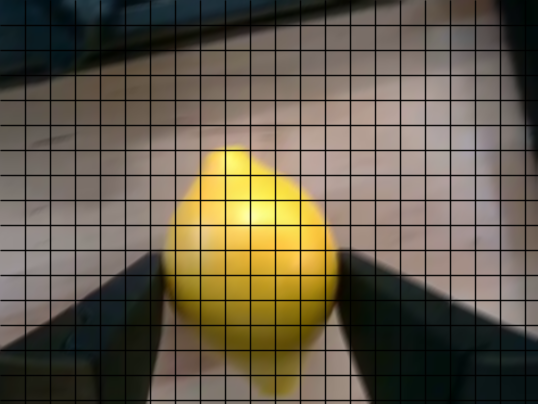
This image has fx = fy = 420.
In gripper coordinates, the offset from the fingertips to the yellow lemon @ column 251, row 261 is 0.3 centimeters left, 1.3 centimeters up and 2.0 centimeters back.
